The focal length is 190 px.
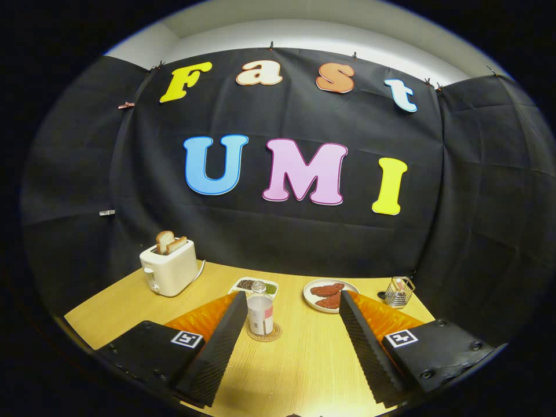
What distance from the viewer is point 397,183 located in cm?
75.6

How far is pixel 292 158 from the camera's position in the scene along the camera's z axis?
2.566 ft

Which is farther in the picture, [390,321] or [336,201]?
[336,201]

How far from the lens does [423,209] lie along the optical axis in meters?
0.761

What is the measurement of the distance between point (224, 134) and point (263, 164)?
0.254 meters

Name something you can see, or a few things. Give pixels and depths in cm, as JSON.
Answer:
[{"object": "bottle", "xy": [260, 315], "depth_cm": 34.8}]

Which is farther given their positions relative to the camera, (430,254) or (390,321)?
(430,254)

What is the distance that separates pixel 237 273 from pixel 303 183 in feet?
1.665

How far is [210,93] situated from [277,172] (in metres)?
0.620

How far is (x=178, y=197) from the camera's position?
0.852 metres

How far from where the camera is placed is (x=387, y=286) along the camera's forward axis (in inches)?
24.21

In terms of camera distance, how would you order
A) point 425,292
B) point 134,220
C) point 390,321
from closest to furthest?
point 390,321, point 425,292, point 134,220

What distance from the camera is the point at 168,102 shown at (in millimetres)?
783

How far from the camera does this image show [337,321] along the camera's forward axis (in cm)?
42.2

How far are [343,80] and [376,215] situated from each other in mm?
796

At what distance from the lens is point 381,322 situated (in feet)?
0.257

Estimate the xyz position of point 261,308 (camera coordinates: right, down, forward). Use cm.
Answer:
(-4.0, 24.0, 34.6)

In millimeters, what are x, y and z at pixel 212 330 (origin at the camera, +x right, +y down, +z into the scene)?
(-39, 77, 80)
